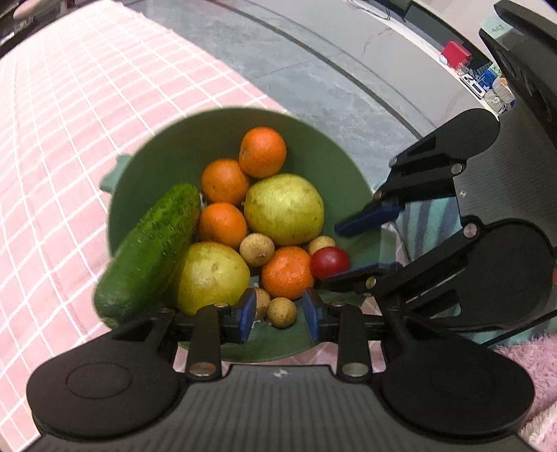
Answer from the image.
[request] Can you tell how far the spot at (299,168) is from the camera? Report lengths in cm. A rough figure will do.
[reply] Somewhere near 24 centimetres.
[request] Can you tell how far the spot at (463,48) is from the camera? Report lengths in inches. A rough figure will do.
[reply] About 34 inches.
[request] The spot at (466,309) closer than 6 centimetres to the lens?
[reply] No.
